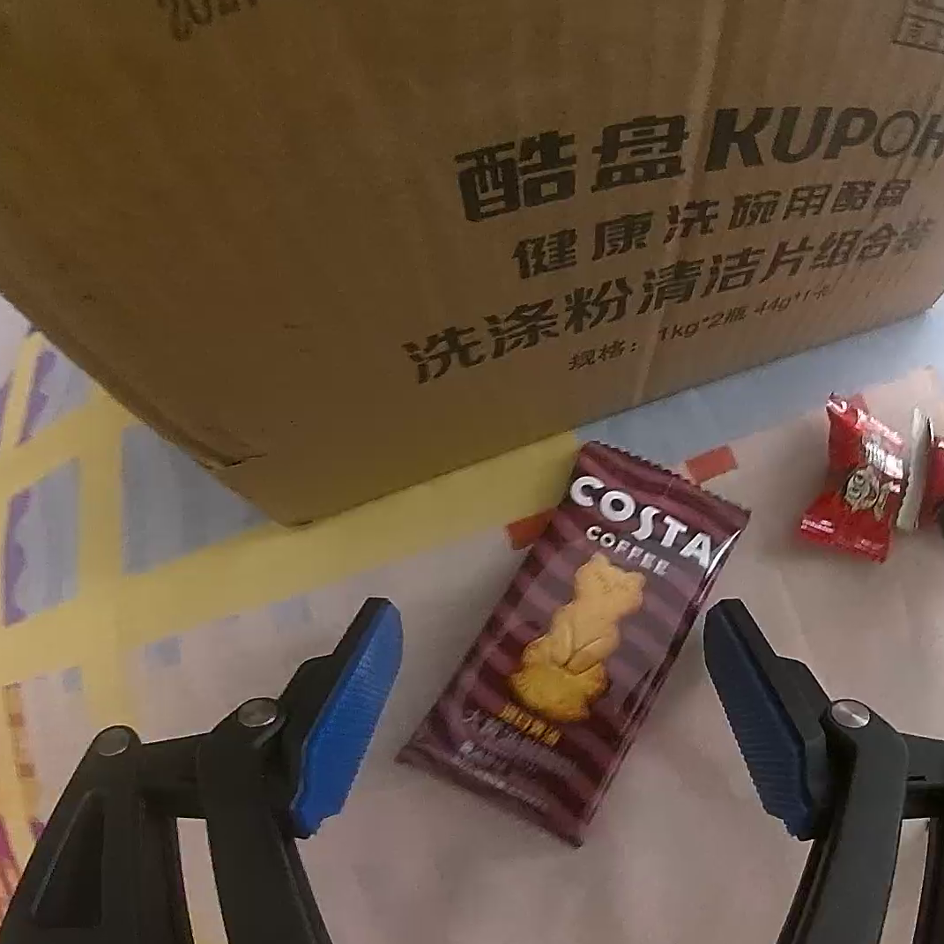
**Question:** The biscuit pack at (536, 721) width?
**Answer:** about 4.1 centimetres

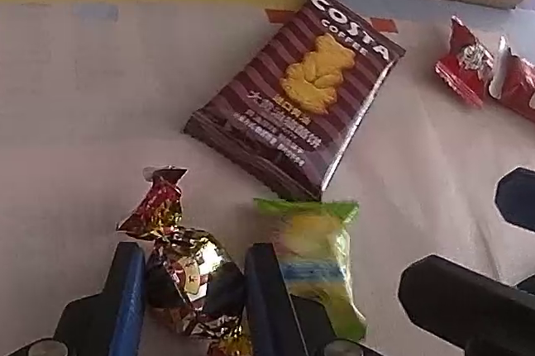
**Question:** The brown Costa packet at (284, 117) width?
**Answer:** about 4.1 centimetres

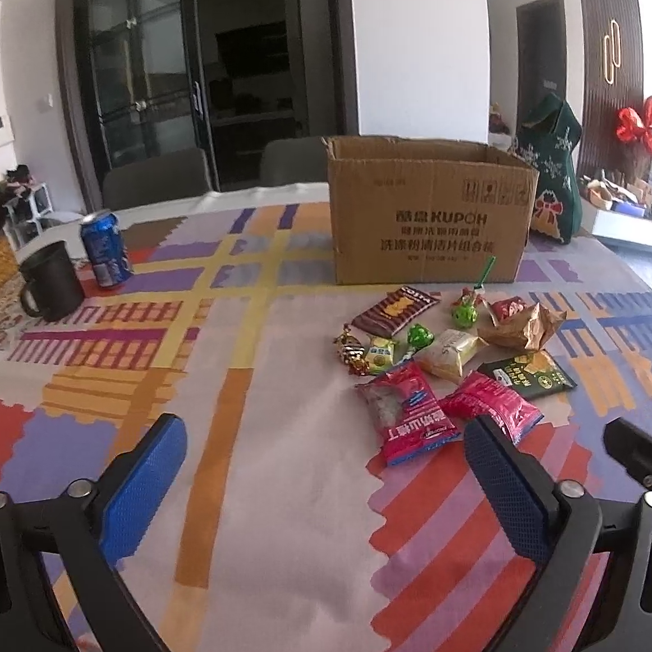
**Question:** The red yogurt hawthorn packet at (411, 422) width?
**Answer:** about 4.8 centimetres

